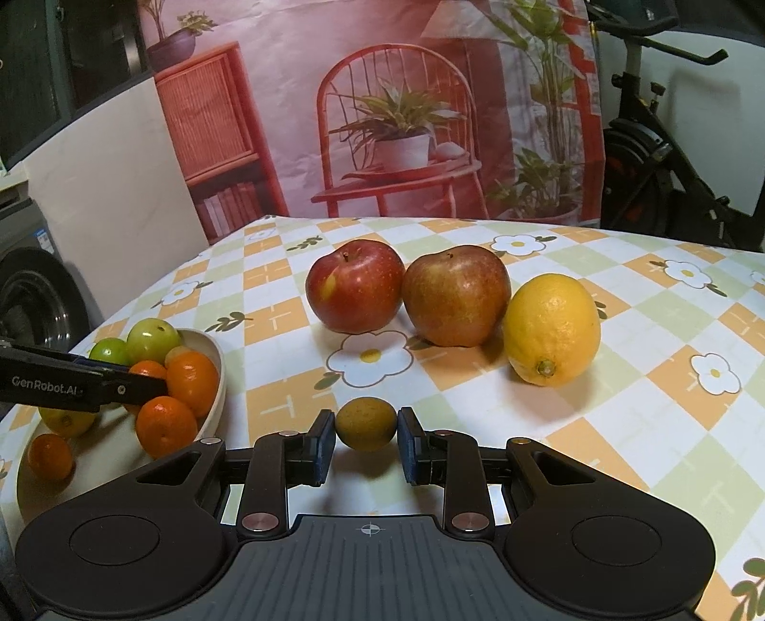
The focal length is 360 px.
### Which way, leftward or rightward in the camera's view, must the small brown-green fruit located at (x=366, y=423) be slid to knock into the lemon located at (x=550, y=328)? Format: JSON
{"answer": "rightward"}

### First claim: the red apple located at (x=354, y=285) is closer to the camera than the small brown-green fruit located at (x=366, y=423). Second claim: the small brown-green fruit located at (x=366, y=423) is closer to the camera than the red apple located at (x=354, y=285). Which should be rejected, the first claim or the second claim? Format: JSON
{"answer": "the first claim"}

### If you rotated this photo by 180 degrees, would the small brown-green fruit located at (x=366, y=423) be the higher of the two, compared with the brownish apple located at (x=454, y=295)? Format: JSON
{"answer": "yes"}

